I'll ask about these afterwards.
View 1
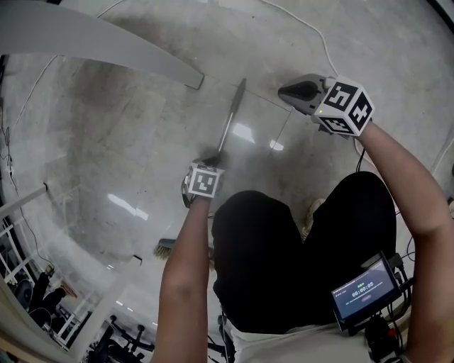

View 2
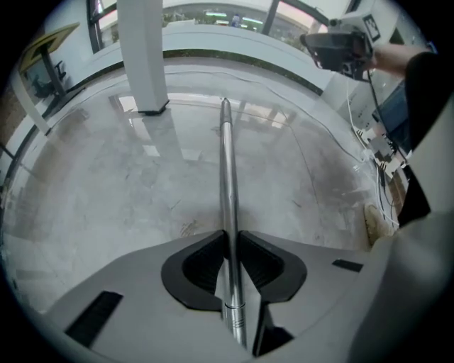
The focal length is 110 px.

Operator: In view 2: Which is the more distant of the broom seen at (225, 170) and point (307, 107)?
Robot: point (307, 107)
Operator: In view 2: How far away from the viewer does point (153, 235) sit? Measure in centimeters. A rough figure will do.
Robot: 9
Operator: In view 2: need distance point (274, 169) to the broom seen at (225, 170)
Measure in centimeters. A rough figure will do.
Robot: 8
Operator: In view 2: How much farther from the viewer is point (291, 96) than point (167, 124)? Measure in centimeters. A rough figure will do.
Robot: 21
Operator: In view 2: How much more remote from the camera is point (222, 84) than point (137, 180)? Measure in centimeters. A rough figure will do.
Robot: 18
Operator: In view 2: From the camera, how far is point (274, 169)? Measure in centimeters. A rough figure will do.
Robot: 16
